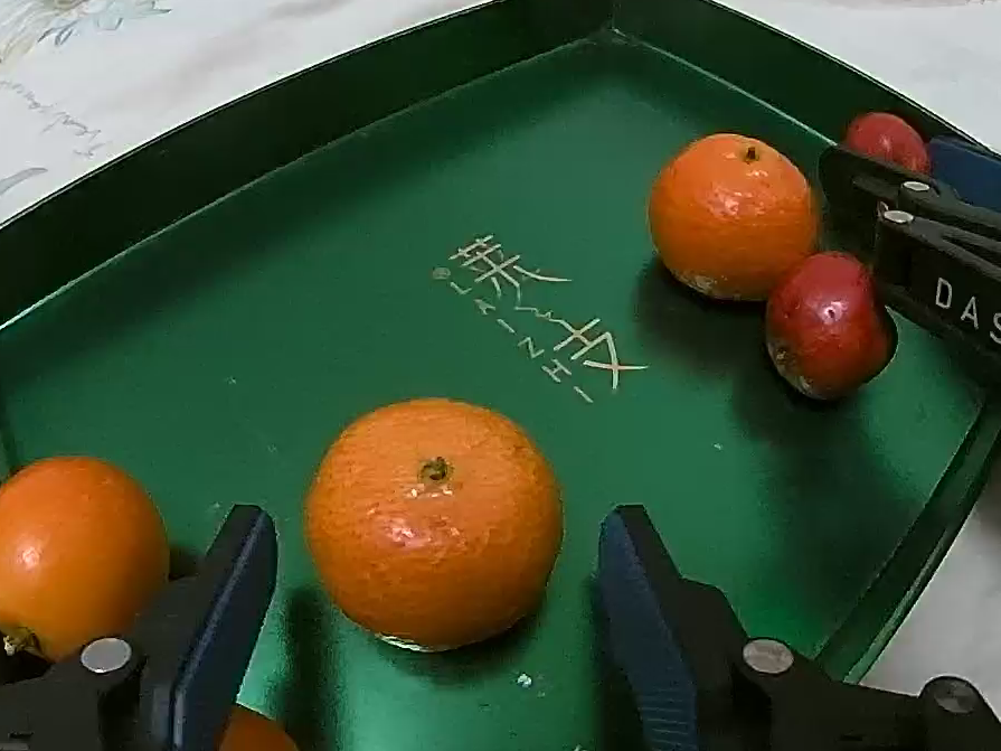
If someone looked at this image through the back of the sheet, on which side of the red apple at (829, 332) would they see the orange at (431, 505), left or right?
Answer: right
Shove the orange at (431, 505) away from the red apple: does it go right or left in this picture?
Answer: left
